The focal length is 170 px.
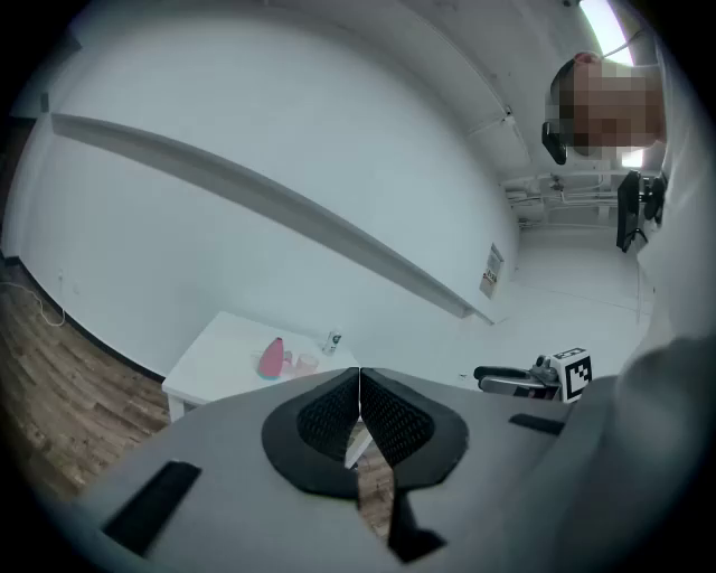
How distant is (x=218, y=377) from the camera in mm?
389

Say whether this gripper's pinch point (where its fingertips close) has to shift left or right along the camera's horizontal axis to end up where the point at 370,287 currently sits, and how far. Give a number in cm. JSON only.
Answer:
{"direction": "right", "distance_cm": 7.3}

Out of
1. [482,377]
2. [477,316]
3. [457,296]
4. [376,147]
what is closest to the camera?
[482,377]

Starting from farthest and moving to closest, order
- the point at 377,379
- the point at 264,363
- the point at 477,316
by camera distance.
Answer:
the point at 477,316 > the point at 264,363 > the point at 377,379

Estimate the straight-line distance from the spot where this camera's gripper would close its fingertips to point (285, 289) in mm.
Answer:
978

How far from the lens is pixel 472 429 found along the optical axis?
4.2cm

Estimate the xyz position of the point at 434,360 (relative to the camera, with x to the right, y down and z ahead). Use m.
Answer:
(0.825, 0.817, 1.686)

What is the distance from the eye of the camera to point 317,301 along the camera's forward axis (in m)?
1.066

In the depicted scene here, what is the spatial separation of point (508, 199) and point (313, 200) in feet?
8.161

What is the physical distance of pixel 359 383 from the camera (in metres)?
0.102

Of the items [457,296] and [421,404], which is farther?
[457,296]

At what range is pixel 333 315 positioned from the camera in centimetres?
112.7

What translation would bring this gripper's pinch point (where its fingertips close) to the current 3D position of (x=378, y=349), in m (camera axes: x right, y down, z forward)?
(0.148, 0.464, 1.225)

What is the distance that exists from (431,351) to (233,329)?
1717 millimetres

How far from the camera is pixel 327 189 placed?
827mm

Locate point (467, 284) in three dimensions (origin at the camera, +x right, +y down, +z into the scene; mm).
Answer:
(1027, -20, 1459)

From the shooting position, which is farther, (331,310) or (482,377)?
(331,310)

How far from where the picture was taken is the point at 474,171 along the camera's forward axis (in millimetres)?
1301

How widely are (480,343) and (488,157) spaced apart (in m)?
2.337

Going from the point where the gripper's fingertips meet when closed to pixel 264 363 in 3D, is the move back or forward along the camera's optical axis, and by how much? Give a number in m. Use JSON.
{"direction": "forward", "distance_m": 0.404}

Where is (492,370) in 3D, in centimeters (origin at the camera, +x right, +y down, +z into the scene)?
(25.0, 15.9, 25.0)

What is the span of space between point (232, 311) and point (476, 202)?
2.188 metres

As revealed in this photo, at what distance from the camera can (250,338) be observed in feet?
2.254

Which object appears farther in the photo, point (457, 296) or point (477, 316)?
point (477, 316)

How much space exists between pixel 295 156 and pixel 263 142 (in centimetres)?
19.1

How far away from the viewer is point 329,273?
42.14 inches

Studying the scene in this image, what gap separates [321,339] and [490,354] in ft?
7.090
